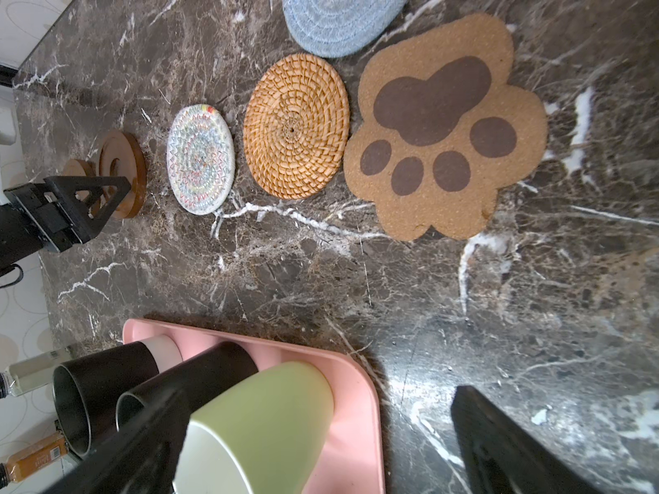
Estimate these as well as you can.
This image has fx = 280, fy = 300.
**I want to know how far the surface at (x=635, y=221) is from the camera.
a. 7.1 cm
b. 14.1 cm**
b.

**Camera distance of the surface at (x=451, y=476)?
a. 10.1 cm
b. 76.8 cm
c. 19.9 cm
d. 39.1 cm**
c.

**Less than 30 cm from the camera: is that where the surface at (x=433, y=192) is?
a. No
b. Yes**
b.

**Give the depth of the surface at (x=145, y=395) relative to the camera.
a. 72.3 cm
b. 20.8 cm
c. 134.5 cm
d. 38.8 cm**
b.

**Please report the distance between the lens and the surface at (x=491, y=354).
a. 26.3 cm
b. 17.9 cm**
b.

